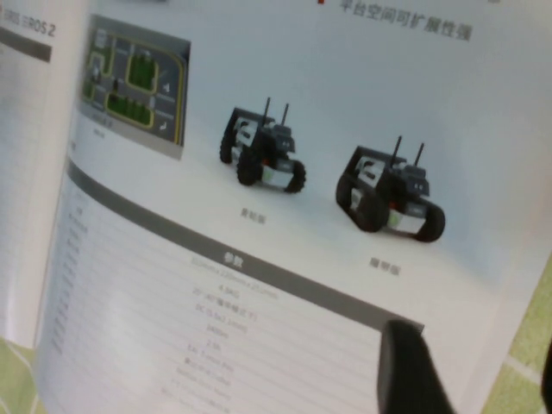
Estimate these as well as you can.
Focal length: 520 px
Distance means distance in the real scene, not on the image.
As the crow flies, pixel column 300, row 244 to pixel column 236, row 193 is 28 millimetres.
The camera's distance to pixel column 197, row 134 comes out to 179 millimetres.
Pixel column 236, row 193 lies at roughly 175 millimetres from the camera.
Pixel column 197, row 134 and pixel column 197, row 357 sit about 81 millimetres from each other.
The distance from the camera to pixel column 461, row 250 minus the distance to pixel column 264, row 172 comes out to -23 millimetres.
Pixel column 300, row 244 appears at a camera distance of 168 millimetres.
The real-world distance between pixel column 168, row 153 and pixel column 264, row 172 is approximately 40 millimetres.
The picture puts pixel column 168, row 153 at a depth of 187 millimetres.
